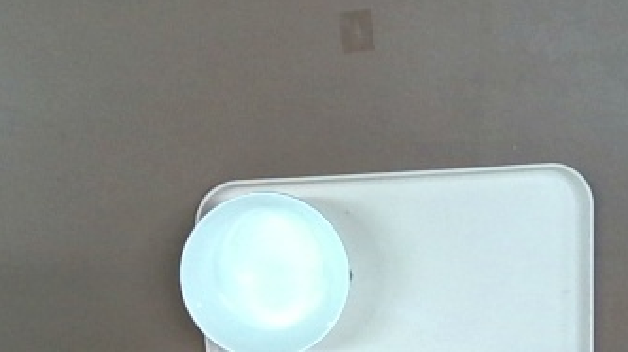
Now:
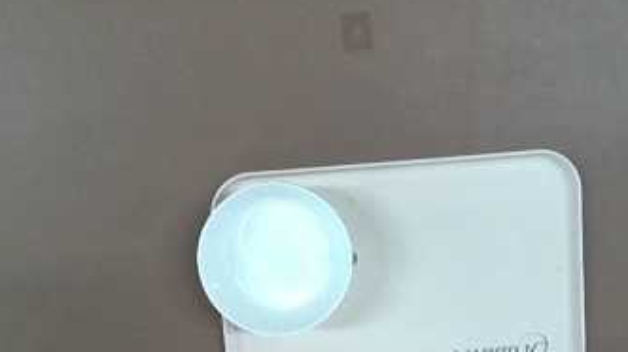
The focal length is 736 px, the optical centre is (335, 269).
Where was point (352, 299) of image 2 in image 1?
[346, 319]
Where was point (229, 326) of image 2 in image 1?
[213, 346]
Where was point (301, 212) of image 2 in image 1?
[294, 225]
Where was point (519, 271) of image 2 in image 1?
[525, 292]
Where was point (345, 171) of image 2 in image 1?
[341, 181]
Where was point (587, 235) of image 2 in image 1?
[597, 255]
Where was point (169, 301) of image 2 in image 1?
[148, 318]
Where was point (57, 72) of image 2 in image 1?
[30, 67]
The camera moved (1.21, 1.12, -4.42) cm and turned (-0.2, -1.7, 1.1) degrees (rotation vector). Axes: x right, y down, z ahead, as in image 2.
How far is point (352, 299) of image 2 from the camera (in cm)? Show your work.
Match in image 1: (346, 319)
Lens distortion: small
Corrected for the turn = (346, 319) rotated by (0.2, 1.7, -1.1) degrees = (369, 316)
Parallax in x = 369 − 352 = 17 px
Pixels from centre = 369 − 335 = 34 px
Depth = (focal length × move right − pixels from centre × move ahead) ÷ parallax = (736 × 1.21 − 34 × (-4.42)) ÷ 17 = (890.56 − (-150.28)) ÷ 17 = 1040.84 ÷ 17 = 61.2 cm
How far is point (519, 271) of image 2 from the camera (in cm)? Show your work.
Match in image 1: (525, 292)
Lens distortion: small
Corrected for the turn = (525, 292) rotated by (0.2, 1.7, -1.1) degrees = (549, 286)
Parallax in x = 549 − 519 = 30 px
Pixels from centre = 549 − 335 = 214 px
Depth = (focal length × move right − pixels from centre × move ahead) ÷ parallax = (736 × 1.21 − 214 × (-4.42)) ÷ 30 = (890.56 − (-945.88)) ÷ 30 = 1836.44 ÷ 30 = 61.2 cm
